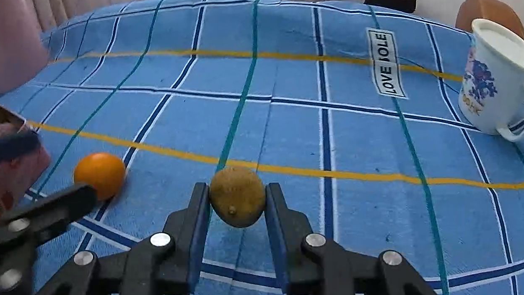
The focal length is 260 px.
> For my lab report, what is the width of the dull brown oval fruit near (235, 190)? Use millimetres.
24 mm
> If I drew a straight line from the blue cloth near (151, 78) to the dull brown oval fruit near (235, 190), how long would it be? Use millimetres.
221 mm
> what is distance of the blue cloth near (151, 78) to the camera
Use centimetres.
28.9 cm
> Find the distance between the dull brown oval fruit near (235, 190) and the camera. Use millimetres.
108 mm
